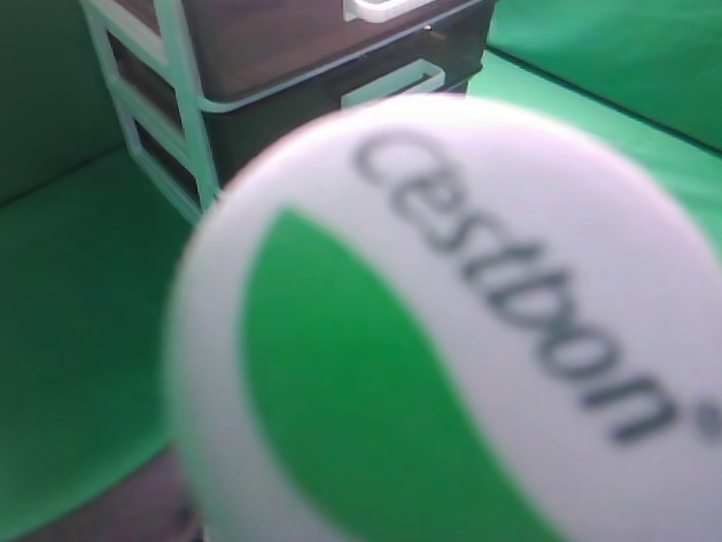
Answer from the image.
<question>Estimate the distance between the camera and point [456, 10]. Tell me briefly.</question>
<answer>Somewhere near 0.482 m.</answer>
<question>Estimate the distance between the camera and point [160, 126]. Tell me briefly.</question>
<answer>Somewhere near 0.487 m.</answer>
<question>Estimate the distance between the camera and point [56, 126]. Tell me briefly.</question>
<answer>Somewhere near 0.564 m.</answer>
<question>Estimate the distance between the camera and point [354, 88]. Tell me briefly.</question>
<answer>Somewhere near 0.473 m.</answer>
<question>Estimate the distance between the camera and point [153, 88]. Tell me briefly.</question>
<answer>Somewhere near 0.477 m.</answer>
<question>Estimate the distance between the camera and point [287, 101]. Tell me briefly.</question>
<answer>Somewhere near 0.440 m.</answer>
